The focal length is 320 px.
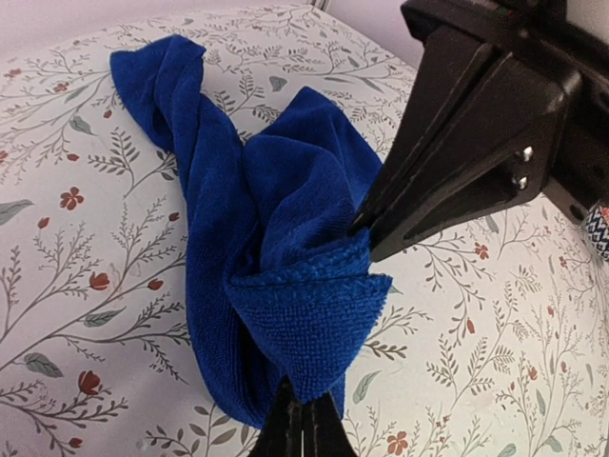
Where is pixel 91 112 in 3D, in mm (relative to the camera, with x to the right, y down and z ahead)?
(-164, -87, 207)

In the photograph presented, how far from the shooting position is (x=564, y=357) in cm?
21.6

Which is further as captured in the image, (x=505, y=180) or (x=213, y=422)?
(x=213, y=422)

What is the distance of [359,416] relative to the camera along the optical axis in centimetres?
14.8

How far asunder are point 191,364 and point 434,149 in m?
0.138

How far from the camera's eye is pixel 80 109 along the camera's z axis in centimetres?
20.6

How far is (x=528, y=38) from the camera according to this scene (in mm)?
69

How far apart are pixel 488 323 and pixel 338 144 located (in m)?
0.179

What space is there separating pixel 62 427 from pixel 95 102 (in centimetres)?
23.0

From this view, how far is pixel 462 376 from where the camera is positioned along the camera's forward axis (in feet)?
0.586

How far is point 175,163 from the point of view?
8.06 inches

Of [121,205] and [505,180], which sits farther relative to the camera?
[121,205]

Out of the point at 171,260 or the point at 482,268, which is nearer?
the point at 171,260

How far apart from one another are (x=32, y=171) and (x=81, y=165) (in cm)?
3.7

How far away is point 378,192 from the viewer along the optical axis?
0.324ft

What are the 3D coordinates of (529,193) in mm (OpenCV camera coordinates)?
(88, -12, 104)

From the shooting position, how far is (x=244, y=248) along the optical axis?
0.156 m

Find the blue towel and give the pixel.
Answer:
(284,218)
